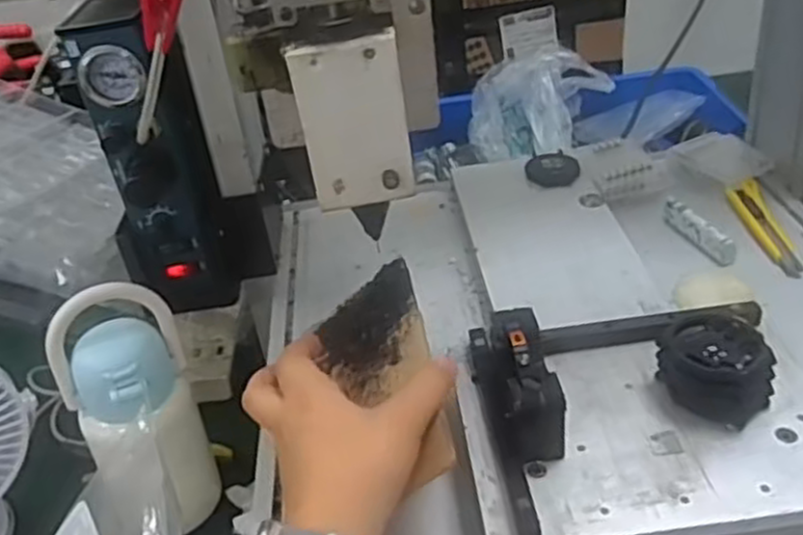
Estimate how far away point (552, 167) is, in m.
0.69
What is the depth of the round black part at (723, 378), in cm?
41.7
